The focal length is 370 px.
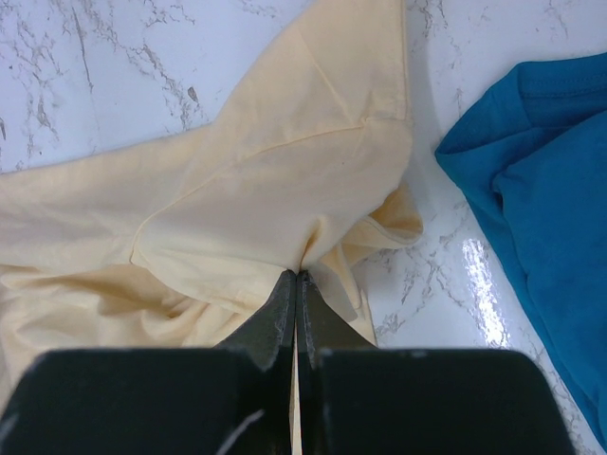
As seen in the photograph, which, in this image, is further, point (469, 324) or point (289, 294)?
point (469, 324)

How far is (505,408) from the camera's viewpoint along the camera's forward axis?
0.03m

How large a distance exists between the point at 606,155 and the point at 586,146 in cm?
1.1

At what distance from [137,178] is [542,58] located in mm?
327

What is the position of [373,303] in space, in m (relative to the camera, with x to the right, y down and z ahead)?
(0.053, 0.056, 0.276)

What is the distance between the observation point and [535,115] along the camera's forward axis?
23.0 cm

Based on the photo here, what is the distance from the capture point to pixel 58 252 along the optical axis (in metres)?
0.34

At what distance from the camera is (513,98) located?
22.9 centimetres

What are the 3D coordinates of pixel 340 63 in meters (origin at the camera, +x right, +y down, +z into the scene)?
(0.026, -0.110, 0.247)

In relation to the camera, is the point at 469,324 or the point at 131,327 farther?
the point at 131,327

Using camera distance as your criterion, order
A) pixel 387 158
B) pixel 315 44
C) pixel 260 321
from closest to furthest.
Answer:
pixel 260 321, pixel 387 158, pixel 315 44

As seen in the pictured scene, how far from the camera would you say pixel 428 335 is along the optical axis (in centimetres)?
26.3

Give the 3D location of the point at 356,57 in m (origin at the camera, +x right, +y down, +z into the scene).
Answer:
(0.036, -0.113, 0.244)

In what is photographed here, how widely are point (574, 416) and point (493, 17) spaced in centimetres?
26.5

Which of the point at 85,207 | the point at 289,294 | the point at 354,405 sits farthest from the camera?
the point at 85,207

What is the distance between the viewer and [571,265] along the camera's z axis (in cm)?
21.8

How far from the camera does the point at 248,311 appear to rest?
0.27 m

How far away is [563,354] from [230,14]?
34.5 cm

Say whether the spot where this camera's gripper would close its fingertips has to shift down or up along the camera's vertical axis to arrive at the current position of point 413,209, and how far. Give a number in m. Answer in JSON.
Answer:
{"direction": "up", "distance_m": 0.033}

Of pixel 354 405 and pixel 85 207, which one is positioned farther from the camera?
pixel 85 207

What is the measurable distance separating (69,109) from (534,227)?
1.380 ft

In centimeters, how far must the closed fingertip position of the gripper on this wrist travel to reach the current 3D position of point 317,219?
2.7

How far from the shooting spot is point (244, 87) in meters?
0.27

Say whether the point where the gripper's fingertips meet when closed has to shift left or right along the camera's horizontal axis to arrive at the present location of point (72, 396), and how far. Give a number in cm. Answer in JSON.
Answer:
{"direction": "left", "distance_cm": 1.8}

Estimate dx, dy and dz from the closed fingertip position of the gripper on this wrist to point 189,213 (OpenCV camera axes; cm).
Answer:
(-7.6, -3.1, 10.8)

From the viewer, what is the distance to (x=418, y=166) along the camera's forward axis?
0.857 feet

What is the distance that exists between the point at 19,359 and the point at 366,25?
19.05 inches
